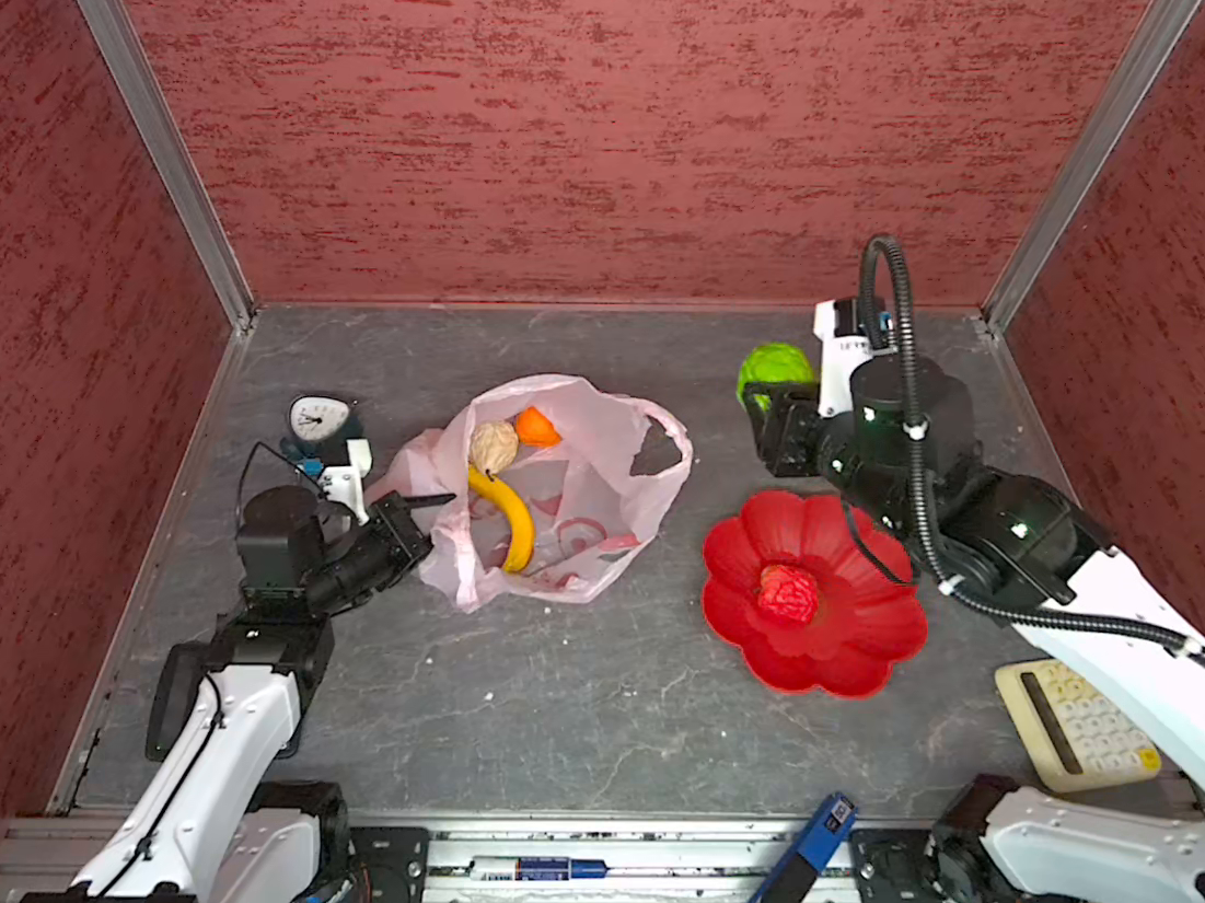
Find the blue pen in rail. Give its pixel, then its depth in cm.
(501, 868), 74.7 cm
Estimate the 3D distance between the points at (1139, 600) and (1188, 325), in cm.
60.0
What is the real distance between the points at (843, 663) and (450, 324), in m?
0.72
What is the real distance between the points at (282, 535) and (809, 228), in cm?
85.0
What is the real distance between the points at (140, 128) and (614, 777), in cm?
95.1
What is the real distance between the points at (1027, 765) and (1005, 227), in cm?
72.7
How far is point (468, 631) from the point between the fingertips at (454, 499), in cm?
18.9
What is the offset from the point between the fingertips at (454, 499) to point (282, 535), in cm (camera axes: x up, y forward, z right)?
0.1, -19.9, -10.1
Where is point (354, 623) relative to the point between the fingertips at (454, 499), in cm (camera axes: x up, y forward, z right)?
-15.5, 9.3, -13.1
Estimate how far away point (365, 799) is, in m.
0.80
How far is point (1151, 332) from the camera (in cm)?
94.6
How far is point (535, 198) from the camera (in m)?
1.11
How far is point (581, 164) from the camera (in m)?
1.06
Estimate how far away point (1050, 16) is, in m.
0.92
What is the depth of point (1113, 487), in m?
1.02
